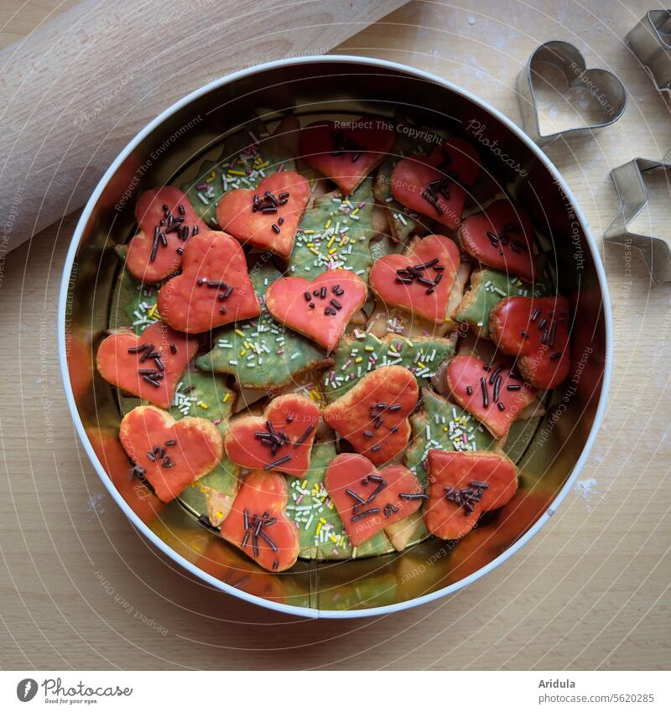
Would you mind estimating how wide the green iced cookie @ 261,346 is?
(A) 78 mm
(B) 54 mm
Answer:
(B) 54 mm
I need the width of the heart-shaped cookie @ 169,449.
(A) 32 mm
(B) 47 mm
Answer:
(B) 47 mm
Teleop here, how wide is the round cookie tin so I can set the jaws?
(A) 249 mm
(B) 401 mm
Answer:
(A) 249 mm
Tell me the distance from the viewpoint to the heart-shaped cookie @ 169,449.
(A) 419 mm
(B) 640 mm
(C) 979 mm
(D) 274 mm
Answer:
(A) 419 mm
